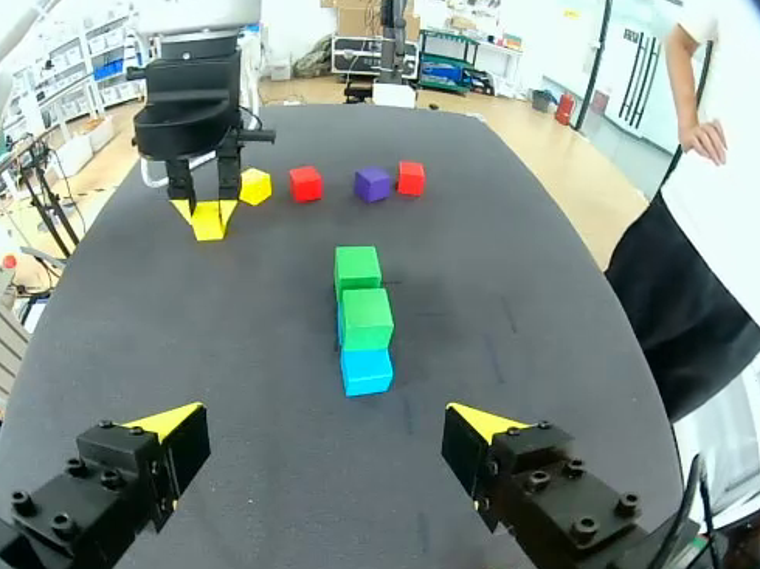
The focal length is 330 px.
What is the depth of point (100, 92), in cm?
288.7
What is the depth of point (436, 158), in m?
0.453
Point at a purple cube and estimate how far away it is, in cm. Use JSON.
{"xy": [374, 182], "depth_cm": 35.6}
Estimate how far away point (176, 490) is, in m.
0.076
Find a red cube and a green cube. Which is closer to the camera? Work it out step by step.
Red cube: pixel (304, 180), depth ≈ 35.7 cm
Green cube: pixel (366, 317), depth ≈ 20.3 cm
Compare the depths: 20.3 < 35.7
Answer: green cube
